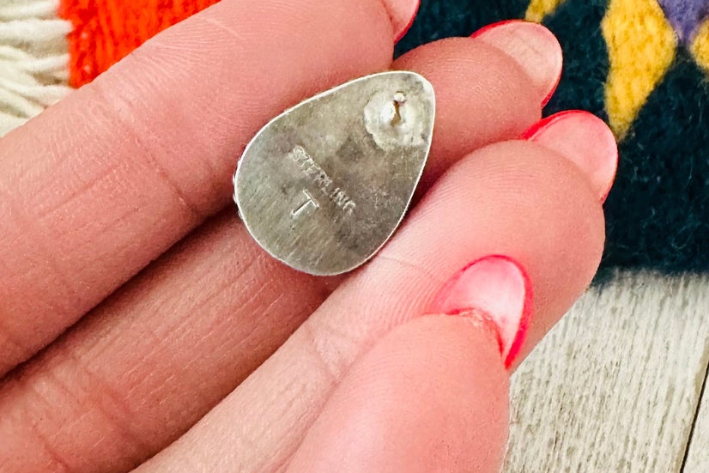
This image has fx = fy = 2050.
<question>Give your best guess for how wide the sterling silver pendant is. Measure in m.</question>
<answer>0.015 meters</answer>
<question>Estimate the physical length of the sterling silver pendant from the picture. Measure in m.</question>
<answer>0.022 meters</answer>
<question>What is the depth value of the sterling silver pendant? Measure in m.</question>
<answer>0.187 meters</answer>
